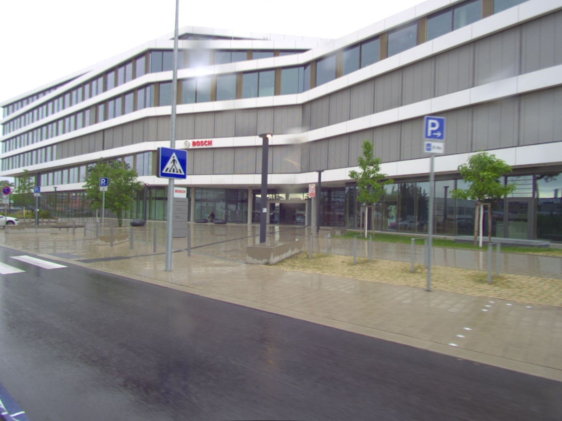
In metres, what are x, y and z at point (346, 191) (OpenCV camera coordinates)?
(8.52, -2.41, 46.26)

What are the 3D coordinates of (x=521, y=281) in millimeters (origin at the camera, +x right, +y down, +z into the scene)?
(5030, 1439, 7565)

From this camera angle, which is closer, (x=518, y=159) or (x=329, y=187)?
(x=518, y=159)

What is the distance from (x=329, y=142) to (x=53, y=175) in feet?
192

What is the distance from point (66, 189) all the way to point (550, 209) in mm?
66586

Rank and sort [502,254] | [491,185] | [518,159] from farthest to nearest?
[518,159] > [491,185] > [502,254]

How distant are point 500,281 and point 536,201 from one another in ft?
59.2

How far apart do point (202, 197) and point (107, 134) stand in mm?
18057

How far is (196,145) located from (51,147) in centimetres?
4055

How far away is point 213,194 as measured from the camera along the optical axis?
46892 mm

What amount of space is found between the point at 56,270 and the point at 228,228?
1515 inches

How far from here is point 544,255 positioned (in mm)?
12468

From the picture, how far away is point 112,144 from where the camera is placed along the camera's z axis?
49622 mm

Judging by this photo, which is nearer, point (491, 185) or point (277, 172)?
point (491, 185)

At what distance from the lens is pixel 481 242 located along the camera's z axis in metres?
16.5

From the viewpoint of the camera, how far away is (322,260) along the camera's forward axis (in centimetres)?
1083

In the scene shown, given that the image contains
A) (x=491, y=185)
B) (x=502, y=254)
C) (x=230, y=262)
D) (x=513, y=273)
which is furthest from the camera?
(x=491, y=185)

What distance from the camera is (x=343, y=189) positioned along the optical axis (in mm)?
42660

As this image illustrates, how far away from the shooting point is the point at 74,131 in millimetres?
58106

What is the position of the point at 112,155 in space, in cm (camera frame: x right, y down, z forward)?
(-2381, -760, 4861)

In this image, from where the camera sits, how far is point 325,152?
34.8m

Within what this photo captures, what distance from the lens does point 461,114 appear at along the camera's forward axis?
6.33 meters
